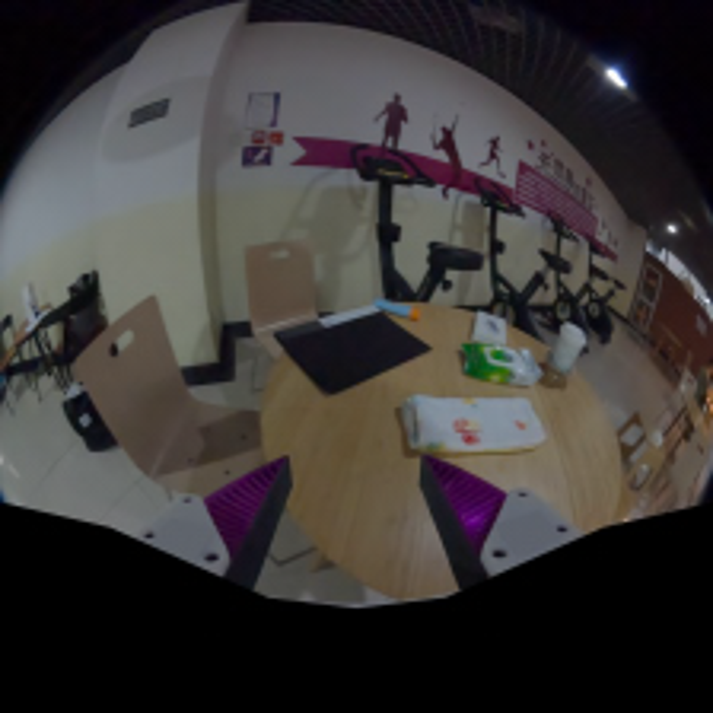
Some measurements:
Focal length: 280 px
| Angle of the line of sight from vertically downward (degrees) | 55 |
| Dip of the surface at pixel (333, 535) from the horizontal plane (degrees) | 0 |
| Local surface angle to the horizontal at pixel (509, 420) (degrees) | 2 |
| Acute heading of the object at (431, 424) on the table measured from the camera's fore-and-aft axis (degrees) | 86 |
